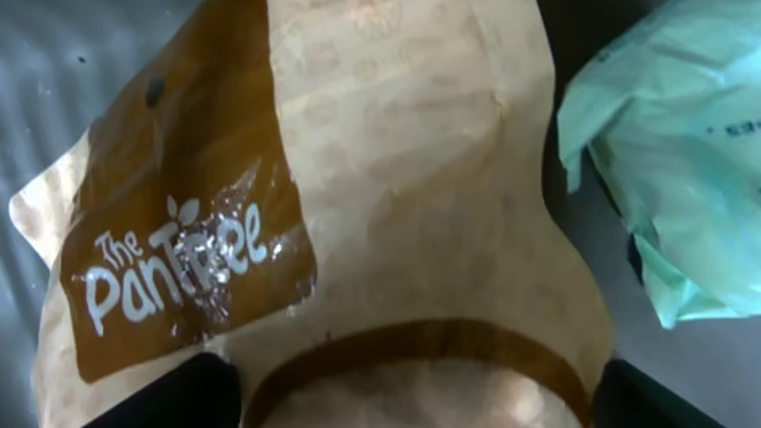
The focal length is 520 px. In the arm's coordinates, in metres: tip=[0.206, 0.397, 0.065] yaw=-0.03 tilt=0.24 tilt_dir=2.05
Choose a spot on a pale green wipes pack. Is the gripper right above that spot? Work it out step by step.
Pale green wipes pack: at (732, 150)
Where the gripper would land: (407, 384)
Error right in the image: about 0.049 m
Error up in the image: about 0.044 m
Image right, in the arm's axes = (cos(yaw), sin(yaw)) = (cos(-0.03), sin(-0.03)) = (1.000, -0.030)
Image up, in the arm's axes = (-sin(yaw), cos(yaw)) = (0.030, 1.000)
Move = error right * image right + error up * image up = 0.049 * (1.000, -0.030) + 0.044 * (0.030, 1.000) = (0.050, 0.043) m
New position = tip + move = (0.206, 0.397) + (0.050, 0.043) = (0.256, 0.440) m
Distance to move = sqrt(0.050^2 + 0.043^2) = 0.066 m
Lined up (within 0.02 m)? 0.066 >= 0.02, so no
